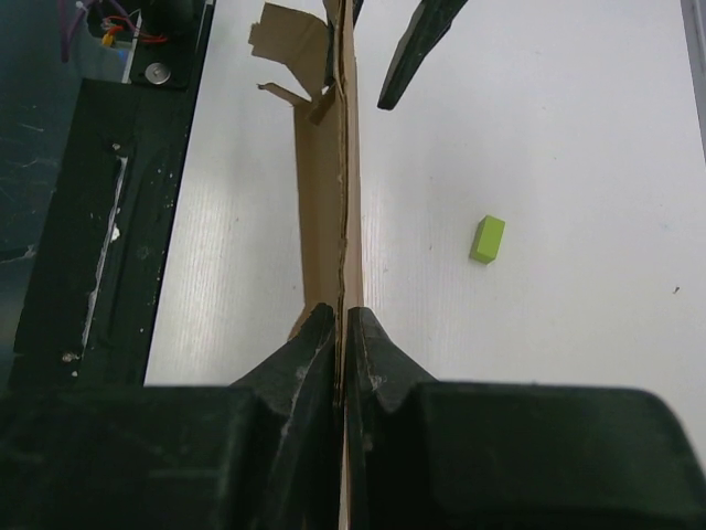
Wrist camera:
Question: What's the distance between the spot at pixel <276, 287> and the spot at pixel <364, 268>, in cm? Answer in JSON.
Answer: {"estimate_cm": 10.4}

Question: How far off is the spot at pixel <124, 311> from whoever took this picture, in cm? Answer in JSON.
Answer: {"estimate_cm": 46.4}

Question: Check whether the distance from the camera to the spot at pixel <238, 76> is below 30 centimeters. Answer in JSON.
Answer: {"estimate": false}

